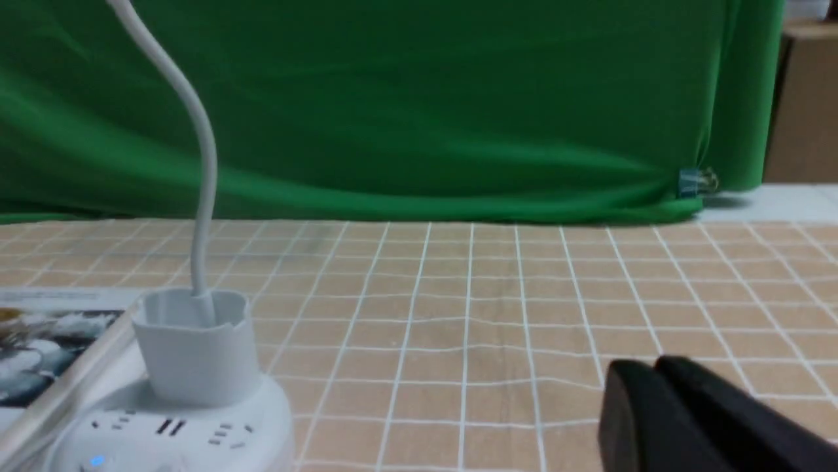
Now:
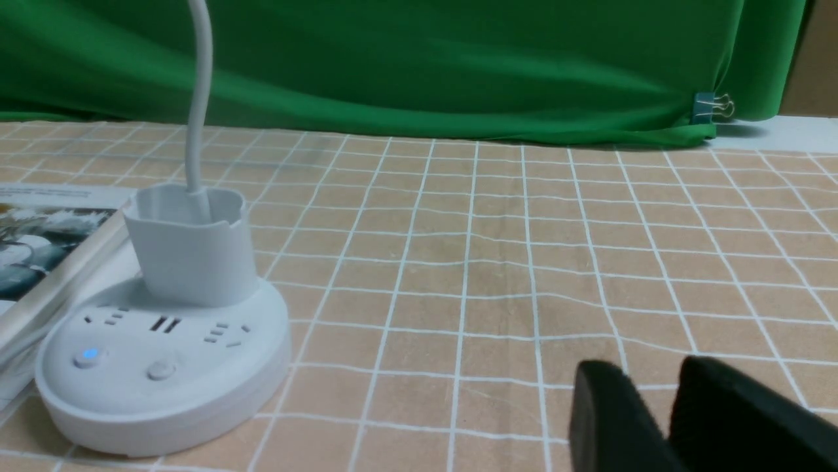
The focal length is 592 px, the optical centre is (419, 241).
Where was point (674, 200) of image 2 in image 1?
[666, 276]
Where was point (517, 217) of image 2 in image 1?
[514, 299]
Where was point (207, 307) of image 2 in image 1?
[211, 407]
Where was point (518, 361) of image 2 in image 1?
[520, 451]
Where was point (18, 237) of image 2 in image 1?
[29, 342]
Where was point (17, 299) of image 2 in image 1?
[26, 406]
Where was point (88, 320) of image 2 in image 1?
[95, 425]
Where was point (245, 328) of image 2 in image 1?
[248, 427]
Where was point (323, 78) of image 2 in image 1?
[322, 170]
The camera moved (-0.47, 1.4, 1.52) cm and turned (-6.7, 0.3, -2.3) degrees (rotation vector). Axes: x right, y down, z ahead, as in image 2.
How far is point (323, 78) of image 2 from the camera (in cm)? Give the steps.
Match in image 1: (322, 170)
Lens distortion: small
Corrected for the turn = (322, 170) rotated by (6.7, -0.3, 2.3) degrees = (321, 94)
Parallax in y = 94 - 78 = 16 px
Pixels from centre = 94 - 241 = -147 px
Depth = (focal length * move down - pixels from centre * move ahead) / parallax = (592 * 1.4 - (-147) * 1.52) / 16 = (828.8 - (-223.44)) / 16 = 1052.24 / 16 = 65.8 cm
